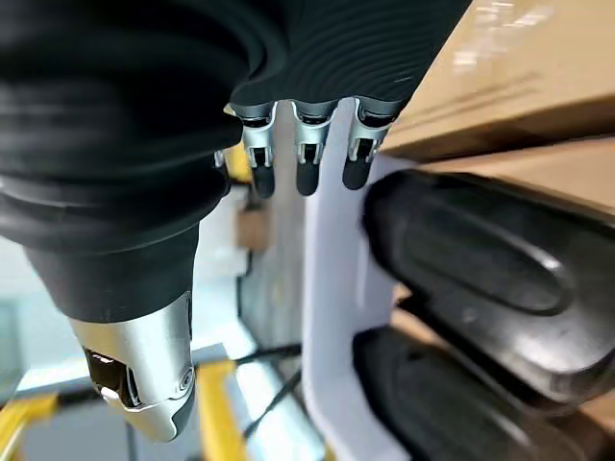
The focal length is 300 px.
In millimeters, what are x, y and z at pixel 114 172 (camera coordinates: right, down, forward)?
(-30, -12, 51)

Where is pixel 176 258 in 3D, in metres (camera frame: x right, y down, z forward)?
(-0.026, 0.003, 0.068)

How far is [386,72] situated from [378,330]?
37.0 cm

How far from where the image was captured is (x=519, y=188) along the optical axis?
0.239 metres

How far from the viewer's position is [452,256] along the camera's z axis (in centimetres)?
29.7

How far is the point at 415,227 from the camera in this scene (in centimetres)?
33.8

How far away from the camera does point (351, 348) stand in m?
0.419

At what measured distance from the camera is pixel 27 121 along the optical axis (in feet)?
0.147

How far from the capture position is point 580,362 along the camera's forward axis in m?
0.200

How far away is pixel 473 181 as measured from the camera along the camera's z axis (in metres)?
0.271

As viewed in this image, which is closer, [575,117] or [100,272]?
[100,272]

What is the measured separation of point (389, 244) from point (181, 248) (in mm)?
332

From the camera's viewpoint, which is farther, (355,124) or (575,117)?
(575,117)

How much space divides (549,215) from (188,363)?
25.8 centimetres

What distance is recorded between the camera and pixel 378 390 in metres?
0.385

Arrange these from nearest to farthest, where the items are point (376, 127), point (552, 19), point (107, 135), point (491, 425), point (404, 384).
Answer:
1. point (107, 135)
2. point (376, 127)
3. point (552, 19)
4. point (491, 425)
5. point (404, 384)

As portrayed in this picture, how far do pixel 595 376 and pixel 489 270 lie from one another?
0.097 metres

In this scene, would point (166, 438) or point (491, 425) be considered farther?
point (491, 425)

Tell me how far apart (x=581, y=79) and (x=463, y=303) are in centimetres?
18.7

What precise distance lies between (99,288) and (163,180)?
28mm

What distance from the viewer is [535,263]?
22.6 centimetres

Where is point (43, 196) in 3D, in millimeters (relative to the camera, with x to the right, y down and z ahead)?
(-43, -8, 52)

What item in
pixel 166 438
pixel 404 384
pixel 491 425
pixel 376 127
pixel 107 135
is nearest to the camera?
pixel 107 135
